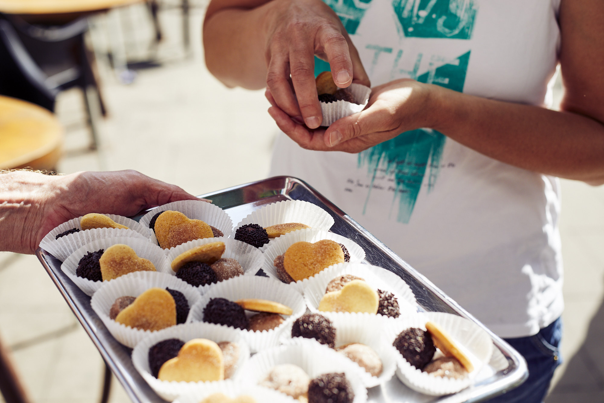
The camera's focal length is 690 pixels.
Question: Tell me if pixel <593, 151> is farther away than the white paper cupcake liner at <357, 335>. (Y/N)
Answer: Y

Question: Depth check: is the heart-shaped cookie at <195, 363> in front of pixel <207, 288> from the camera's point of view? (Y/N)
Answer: Y

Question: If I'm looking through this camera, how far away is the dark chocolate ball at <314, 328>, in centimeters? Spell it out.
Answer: forty-seven centimetres

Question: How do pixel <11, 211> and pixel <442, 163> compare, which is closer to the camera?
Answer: pixel <11, 211>

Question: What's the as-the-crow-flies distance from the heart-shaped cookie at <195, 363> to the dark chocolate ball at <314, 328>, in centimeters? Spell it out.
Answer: eight centimetres

